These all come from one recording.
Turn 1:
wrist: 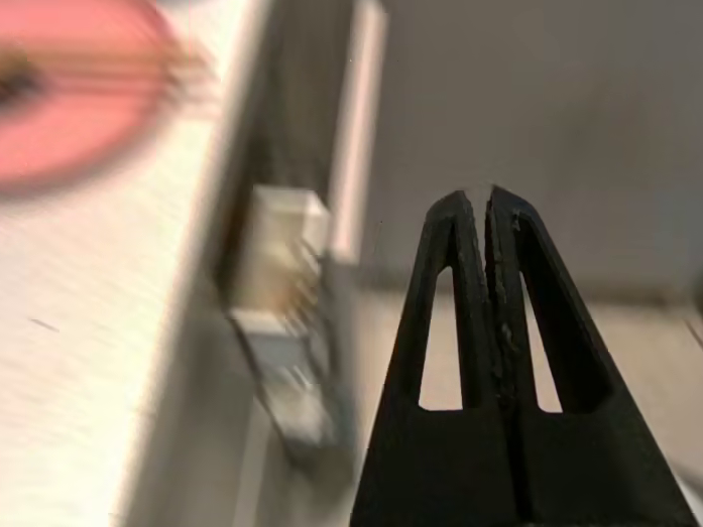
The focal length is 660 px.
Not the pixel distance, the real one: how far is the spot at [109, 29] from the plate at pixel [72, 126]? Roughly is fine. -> 4 inches
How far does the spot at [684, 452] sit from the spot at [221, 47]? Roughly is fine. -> 42 inches
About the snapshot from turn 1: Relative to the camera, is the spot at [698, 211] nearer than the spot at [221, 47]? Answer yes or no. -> no
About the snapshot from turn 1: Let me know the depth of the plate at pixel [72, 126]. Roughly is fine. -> 18 inches
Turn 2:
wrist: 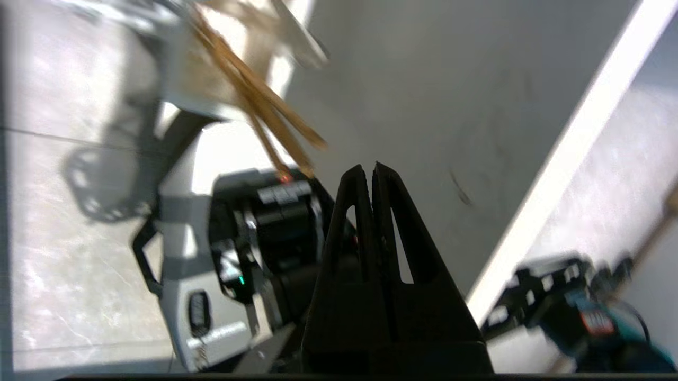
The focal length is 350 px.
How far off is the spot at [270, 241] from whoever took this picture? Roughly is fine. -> 30 inches
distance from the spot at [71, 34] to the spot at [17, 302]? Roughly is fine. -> 25 inches
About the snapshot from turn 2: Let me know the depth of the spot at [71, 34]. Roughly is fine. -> 26 inches
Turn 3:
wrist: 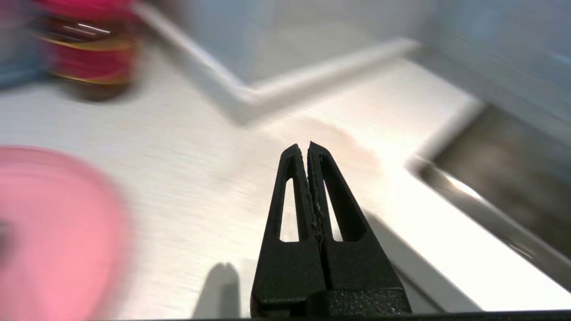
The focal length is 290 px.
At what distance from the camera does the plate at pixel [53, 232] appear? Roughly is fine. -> 9 inches
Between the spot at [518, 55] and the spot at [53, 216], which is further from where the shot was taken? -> the spot at [518, 55]
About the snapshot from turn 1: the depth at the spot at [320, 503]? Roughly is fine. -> 45 inches
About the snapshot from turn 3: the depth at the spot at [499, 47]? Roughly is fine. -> 26 inches
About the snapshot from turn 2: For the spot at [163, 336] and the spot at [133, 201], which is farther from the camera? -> the spot at [163, 336]
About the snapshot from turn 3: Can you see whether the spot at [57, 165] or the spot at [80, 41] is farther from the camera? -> the spot at [80, 41]
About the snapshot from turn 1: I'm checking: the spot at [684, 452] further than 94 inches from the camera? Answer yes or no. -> no
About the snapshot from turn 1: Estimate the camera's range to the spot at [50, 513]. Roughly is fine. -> 13 inches
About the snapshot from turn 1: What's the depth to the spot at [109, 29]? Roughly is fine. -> 20 inches
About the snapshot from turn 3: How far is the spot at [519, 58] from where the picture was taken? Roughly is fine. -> 25 inches
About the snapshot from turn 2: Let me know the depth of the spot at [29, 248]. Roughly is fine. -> 30 inches
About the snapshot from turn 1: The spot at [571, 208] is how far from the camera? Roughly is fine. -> 41 inches
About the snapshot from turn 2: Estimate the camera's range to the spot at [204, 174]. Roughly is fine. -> 24 inches
